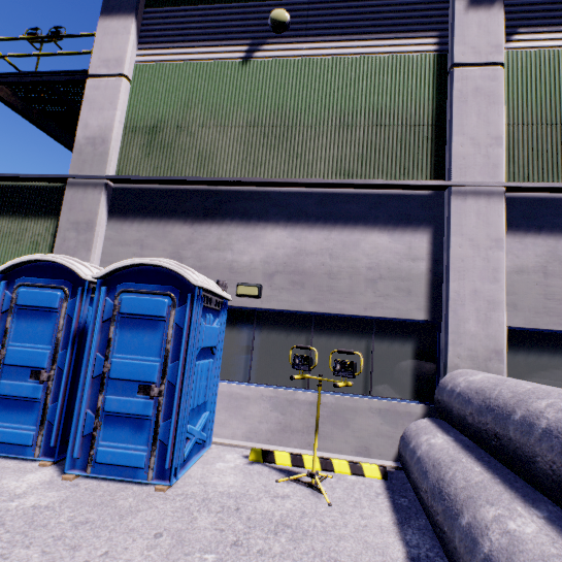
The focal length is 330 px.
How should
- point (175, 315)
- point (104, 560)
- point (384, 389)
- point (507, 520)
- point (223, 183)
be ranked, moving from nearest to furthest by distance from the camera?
point (507, 520)
point (104, 560)
point (175, 315)
point (384, 389)
point (223, 183)

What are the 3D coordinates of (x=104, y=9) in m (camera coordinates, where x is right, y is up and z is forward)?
(-4.17, 6.44, 8.28)

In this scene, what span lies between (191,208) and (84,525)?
18.1ft

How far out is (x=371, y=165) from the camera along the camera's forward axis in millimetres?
6613

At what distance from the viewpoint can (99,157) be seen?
7531 mm

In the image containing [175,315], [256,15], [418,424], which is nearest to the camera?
[175,315]

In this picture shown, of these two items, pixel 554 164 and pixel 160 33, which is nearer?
pixel 554 164

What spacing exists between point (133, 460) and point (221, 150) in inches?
235

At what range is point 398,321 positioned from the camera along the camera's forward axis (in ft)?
19.9

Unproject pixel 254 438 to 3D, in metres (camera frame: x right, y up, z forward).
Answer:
(-0.48, -2.93, 6.05)

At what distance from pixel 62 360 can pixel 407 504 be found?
522cm

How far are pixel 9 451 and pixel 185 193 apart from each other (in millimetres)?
5243

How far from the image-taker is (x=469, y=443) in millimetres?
3794

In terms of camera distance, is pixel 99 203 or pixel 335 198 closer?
pixel 335 198

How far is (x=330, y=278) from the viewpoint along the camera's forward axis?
6.34 meters

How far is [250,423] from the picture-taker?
6.11 meters

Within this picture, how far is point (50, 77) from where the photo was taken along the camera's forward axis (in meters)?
8.58

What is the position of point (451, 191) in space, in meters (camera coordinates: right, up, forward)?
(3.17, 1.66, 6.03)

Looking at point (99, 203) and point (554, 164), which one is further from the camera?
point (99, 203)

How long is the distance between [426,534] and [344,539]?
0.97m

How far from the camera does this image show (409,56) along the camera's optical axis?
6904mm

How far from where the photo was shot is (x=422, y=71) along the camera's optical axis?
679 cm

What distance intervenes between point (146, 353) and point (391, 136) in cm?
600
